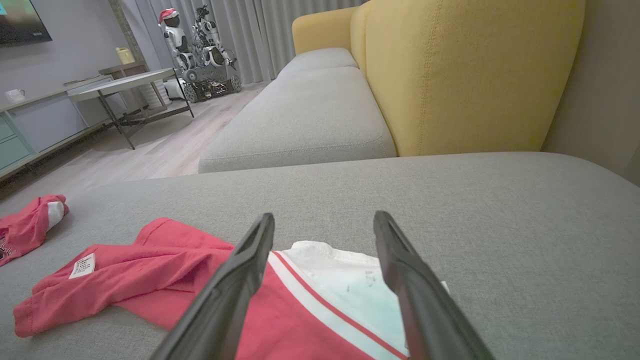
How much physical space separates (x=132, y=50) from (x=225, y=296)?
3.868 metres

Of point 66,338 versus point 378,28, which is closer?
point 66,338

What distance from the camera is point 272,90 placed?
1.151 m

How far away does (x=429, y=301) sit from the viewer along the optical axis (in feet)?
0.228

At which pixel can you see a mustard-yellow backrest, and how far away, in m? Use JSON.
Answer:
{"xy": [470, 75], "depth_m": 0.463}

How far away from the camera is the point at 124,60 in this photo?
2530 mm

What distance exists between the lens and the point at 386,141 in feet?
2.140

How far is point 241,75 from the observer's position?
3559 mm

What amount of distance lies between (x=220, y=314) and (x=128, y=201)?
20.36 inches

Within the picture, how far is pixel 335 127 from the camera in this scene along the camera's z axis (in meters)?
0.675

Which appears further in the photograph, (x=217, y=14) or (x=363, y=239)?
(x=217, y=14)

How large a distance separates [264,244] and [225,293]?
0.025 meters

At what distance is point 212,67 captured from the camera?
307.3cm

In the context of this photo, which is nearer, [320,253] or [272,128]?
[320,253]

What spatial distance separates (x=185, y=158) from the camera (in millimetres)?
1604

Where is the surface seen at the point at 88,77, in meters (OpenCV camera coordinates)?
(-2.199, -1.163, 2.232)

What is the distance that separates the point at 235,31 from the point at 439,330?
13.496ft

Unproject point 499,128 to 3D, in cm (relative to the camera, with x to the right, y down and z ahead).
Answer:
(38.3, -15.3, 51.8)
